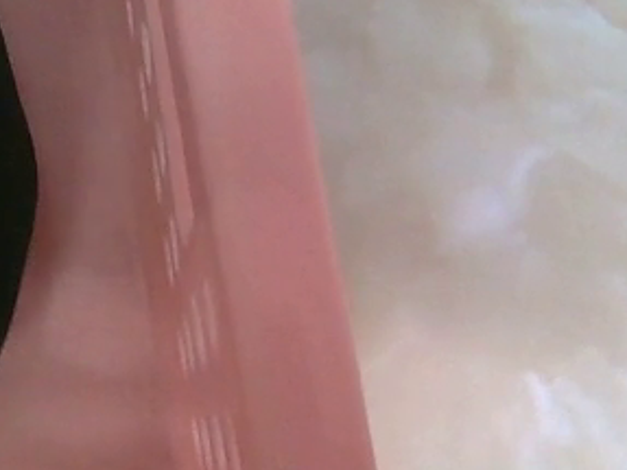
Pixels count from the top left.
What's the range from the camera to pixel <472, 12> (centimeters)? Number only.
19

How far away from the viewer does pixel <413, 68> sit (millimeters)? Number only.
181

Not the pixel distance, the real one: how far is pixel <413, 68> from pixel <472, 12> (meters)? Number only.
0.02

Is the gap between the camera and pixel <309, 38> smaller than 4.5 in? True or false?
false

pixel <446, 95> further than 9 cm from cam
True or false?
true

